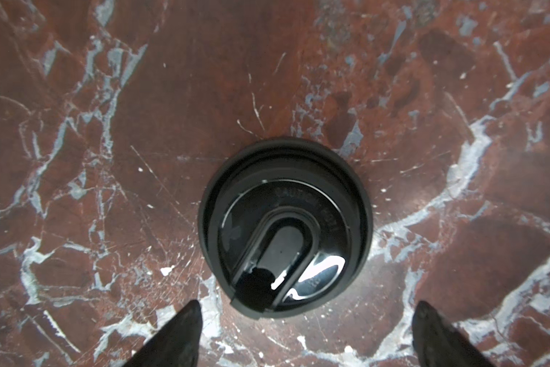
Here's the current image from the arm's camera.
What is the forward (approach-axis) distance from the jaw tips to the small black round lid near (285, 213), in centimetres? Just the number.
2.8

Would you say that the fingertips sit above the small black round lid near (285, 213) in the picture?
No.

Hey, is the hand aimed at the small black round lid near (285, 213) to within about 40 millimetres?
Yes.

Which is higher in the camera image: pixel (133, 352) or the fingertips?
The fingertips.

